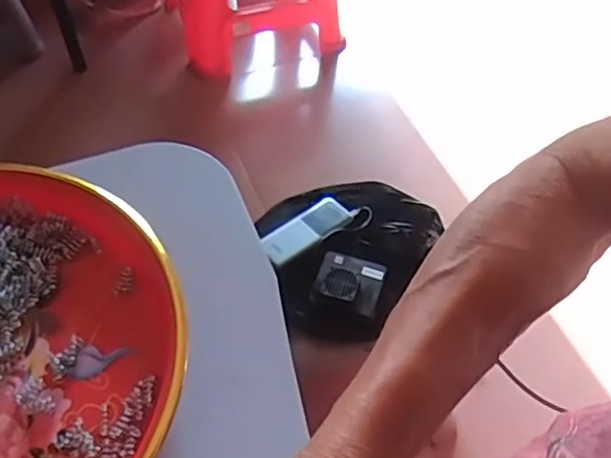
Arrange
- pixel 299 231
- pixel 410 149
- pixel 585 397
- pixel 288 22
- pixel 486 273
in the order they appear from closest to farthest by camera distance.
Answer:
1. pixel 486 273
2. pixel 299 231
3. pixel 585 397
4. pixel 410 149
5. pixel 288 22

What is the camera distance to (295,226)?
2.636ft

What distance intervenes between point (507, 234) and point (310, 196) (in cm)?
61.7

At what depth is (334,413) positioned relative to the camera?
242 millimetres

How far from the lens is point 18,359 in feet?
0.961

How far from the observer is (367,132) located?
4.997 ft

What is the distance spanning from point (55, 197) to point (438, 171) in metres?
1.283

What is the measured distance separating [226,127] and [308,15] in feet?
1.190

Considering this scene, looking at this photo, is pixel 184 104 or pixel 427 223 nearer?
pixel 427 223

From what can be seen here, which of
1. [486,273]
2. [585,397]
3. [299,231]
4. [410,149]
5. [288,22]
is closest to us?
[486,273]

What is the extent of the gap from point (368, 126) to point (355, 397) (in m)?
1.320

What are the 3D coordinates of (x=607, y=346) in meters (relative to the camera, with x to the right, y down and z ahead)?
(0.496, 0.193, 1.031)

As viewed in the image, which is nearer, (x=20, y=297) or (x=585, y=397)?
(x=20, y=297)

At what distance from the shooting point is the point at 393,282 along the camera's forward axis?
768mm

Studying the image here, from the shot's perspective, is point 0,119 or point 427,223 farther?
point 0,119

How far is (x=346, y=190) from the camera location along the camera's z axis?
34.72 inches

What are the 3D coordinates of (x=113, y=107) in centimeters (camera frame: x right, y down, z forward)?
(-52.0, -33.0, 170.2)

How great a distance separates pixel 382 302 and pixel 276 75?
1203mm

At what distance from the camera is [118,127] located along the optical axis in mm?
1717

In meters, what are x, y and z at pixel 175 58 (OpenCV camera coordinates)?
(-0.348, -0.455, 1.675)

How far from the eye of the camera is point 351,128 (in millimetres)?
1532

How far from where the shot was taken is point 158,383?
0.283 meters

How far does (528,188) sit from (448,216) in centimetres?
129.7
